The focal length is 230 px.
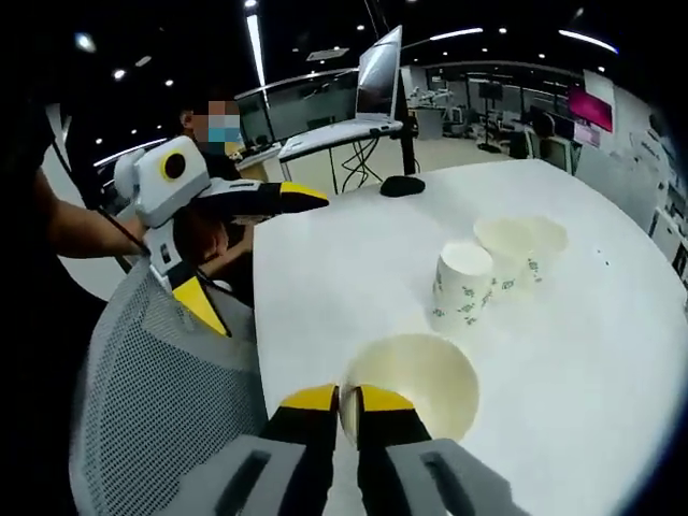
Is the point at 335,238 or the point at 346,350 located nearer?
the point at 346,350

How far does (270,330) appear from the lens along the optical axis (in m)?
0.27

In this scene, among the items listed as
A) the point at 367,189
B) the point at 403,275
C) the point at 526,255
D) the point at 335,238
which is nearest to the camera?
the point at 526,255

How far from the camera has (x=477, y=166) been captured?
0.57 metres

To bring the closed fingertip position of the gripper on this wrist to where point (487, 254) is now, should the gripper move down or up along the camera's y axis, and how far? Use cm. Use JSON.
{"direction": "up", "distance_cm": 7.6}

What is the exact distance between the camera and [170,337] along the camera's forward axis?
0.18m

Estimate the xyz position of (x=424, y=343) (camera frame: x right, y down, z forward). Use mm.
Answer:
(45, 38, 118)

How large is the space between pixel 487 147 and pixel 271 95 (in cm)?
516.2

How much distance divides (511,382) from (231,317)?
0.33 metres

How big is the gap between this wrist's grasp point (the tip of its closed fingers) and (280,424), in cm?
7.1

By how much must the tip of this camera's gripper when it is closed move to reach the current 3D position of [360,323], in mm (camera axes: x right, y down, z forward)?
(7, -3, 124)

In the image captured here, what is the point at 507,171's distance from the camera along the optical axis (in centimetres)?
53.2

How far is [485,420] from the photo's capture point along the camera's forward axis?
5.59 inches

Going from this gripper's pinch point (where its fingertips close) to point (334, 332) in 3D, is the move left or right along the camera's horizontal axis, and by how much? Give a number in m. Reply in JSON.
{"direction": "left", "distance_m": 0.022}

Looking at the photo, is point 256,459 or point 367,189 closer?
point 256,459

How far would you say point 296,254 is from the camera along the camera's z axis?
37.5 centimetres

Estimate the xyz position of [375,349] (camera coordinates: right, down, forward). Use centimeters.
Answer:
(1.7, 4.1, 12.0)

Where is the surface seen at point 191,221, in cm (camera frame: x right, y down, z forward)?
(-15.9, -5.7, 19.2)

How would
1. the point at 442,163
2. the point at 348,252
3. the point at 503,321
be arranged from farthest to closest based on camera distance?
the point at 442,163, the point at 348,252, the point at 503,321

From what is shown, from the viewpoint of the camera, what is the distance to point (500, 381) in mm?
164

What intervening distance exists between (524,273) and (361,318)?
8.51 inches

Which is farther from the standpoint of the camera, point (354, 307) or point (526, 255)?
point (354, 307)

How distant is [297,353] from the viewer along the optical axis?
0.778ft

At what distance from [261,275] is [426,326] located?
25.9cm

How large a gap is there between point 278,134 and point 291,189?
6.22 metres

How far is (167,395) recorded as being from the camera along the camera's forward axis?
5.56 inches

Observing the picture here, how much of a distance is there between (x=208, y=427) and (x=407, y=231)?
1.271ft
